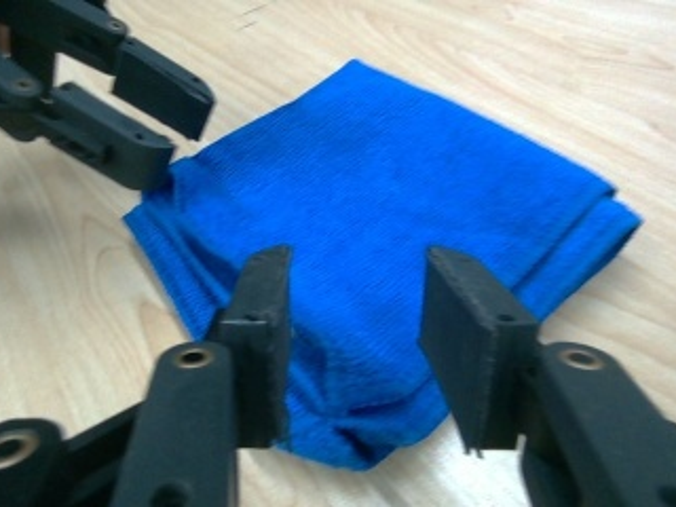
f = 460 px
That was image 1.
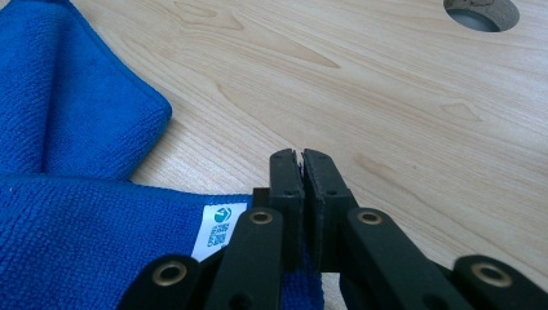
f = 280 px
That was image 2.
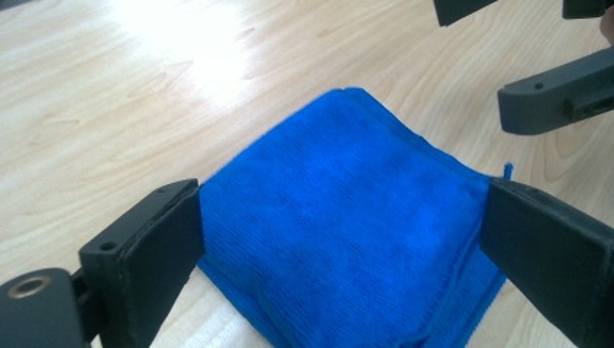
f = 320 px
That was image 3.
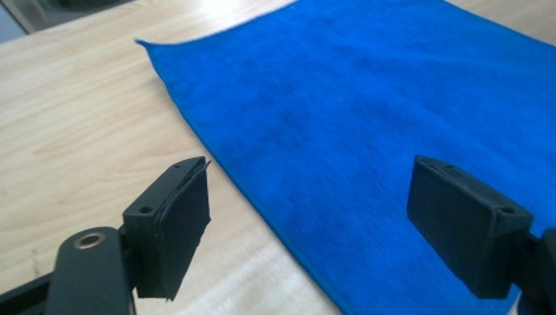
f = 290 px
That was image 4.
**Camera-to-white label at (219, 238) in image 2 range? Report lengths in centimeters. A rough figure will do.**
approx. 10 centimeters

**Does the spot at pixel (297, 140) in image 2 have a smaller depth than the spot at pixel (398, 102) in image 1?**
yes

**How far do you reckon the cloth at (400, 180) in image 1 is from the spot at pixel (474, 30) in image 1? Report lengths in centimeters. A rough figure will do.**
approx. 17 centimeters

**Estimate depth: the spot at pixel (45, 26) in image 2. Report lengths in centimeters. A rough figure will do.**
approx. 17 centimeters

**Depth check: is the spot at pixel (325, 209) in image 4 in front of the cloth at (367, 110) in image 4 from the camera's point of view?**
yes

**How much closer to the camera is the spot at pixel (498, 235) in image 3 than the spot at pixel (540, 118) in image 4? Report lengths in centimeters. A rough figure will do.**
12 centimeters

